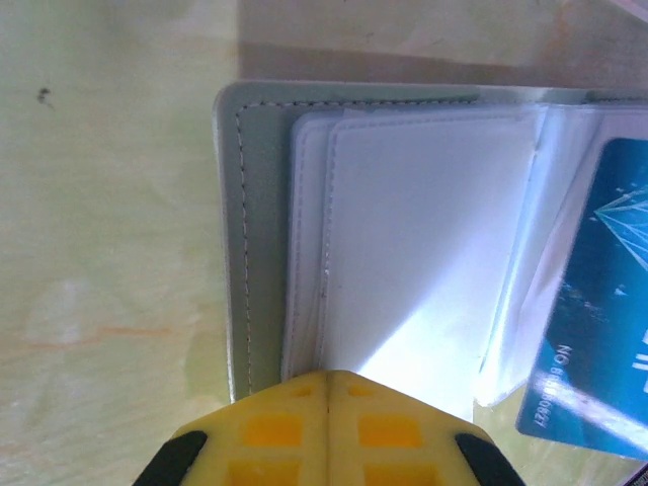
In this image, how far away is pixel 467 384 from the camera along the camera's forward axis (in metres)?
0.125

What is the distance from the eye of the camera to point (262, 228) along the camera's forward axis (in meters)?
0.074

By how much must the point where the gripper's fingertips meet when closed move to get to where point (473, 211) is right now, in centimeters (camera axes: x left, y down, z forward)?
(-3.5, -3.7, 0.1)

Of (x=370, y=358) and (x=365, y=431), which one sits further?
(x=370, y=358)

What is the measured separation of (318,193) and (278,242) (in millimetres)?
12

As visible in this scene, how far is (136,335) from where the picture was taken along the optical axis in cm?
7.2

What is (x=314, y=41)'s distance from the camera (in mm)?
71

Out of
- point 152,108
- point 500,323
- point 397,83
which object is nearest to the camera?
point 152,108

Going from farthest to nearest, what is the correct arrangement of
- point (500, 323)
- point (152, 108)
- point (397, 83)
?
1. point (500, 323)
2. point (397, 83)
3. point (152, 108)

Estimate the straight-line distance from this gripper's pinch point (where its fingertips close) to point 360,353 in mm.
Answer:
9

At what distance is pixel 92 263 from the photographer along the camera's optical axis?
0.210ft

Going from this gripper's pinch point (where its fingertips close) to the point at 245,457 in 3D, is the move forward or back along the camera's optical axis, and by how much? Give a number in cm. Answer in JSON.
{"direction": "back", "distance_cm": 3.6}

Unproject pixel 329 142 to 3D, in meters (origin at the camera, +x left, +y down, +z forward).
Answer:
(-0.001, -0.017, 0.069)

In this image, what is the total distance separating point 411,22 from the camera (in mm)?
80

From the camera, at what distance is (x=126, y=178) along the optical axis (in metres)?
0.062

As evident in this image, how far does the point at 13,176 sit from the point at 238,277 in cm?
3.8

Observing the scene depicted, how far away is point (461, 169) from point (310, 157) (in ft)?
0.127

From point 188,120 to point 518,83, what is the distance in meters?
0.085

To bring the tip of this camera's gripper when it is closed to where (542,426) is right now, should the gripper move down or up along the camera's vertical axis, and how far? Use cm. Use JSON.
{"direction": "down", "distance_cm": 2.3}

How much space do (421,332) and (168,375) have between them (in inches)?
2.39

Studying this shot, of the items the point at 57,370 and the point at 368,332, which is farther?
the point at 368,332

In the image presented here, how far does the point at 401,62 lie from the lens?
0.269 ft

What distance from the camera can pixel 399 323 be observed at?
3.77 inches

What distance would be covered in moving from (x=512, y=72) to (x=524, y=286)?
0.062 m

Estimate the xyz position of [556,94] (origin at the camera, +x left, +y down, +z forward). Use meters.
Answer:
(-0.065, -0.041, 0.110)

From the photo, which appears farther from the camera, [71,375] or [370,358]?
[370,358]

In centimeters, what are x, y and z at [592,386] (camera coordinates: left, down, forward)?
(-7.1, 3.8, 10.4)
